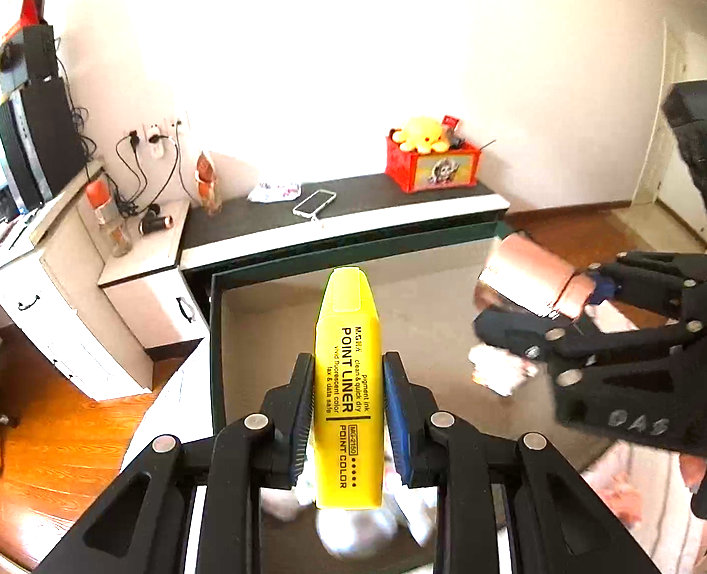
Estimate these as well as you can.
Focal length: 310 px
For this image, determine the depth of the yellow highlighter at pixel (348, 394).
100 mm.

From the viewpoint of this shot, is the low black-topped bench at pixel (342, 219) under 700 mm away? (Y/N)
N.

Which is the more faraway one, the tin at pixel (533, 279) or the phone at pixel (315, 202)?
The phone.

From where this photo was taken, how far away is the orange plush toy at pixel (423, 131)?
960 mm.

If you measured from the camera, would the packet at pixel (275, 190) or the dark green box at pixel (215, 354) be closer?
The dark green box.

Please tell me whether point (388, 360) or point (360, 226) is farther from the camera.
Point (360, 226).

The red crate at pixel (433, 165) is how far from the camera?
1034 mm.

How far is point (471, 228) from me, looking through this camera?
284 mm.

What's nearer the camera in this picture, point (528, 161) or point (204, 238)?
Point (204, 238).

